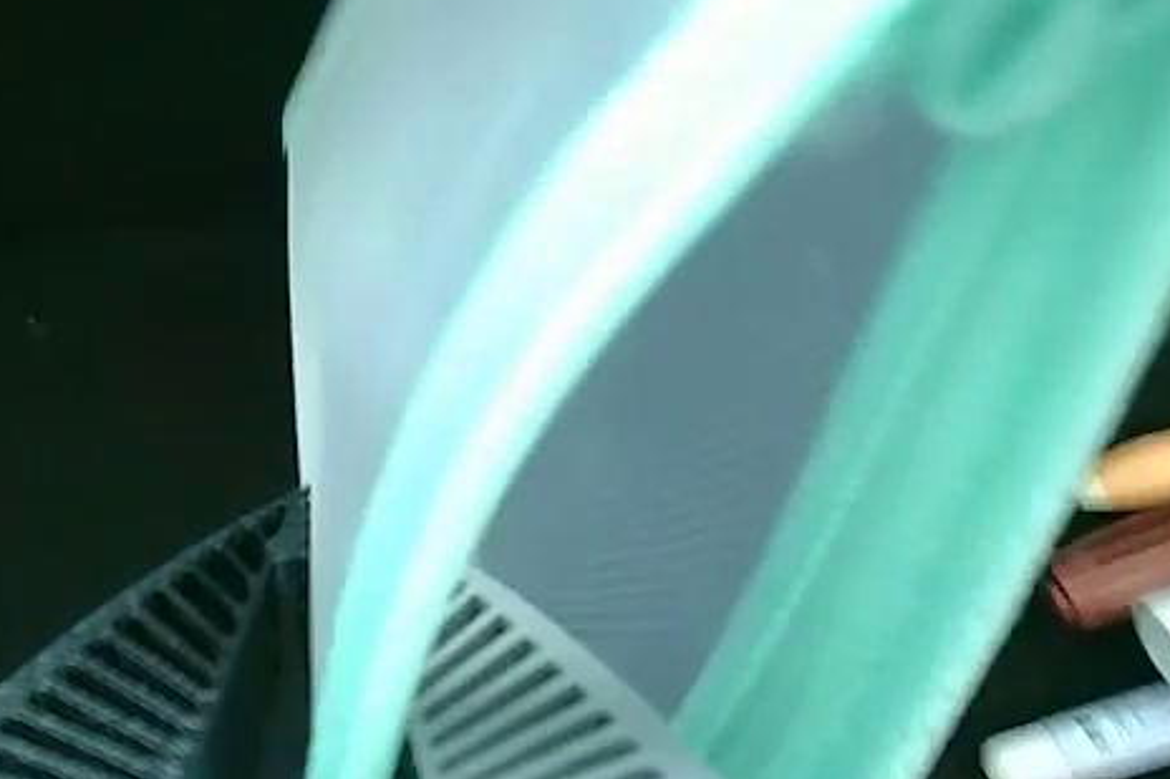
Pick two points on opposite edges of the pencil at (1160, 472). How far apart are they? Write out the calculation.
True size ≈ 1.4 cm
Opposite edges: (1149, 434), (1169, 499)
Apparent size = √((1169 − 1149)² + (499 − 434)²) = 68 px
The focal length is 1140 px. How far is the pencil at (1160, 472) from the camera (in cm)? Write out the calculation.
Depth = focal length × true size / apparent size = 1140 × 1.4 / 68 = 23.5 cm
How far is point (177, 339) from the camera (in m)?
0.253
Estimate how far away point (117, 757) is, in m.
0.091
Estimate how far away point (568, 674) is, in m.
0.100
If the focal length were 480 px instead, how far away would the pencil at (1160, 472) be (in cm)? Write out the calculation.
Depth = focal length × true size / apparent size = 480 × 1.4 / 68 = 9.9 cm
